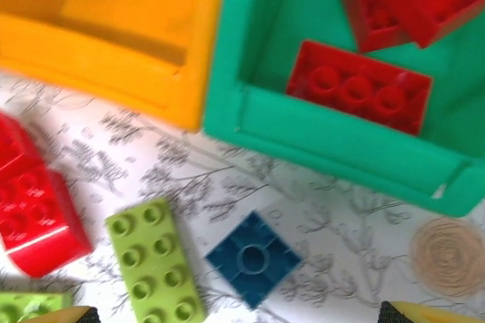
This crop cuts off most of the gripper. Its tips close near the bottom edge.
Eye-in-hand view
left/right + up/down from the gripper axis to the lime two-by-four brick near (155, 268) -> left by 0.039 metres, down by 0.036 metres
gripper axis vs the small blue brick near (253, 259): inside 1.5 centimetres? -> no
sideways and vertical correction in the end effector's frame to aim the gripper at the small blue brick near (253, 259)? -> right by 0.008 metres, down by 0.026 metres
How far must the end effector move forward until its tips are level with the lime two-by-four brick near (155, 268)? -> approximately 0.069 metres
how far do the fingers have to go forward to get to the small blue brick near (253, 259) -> approximately 0.060 metres
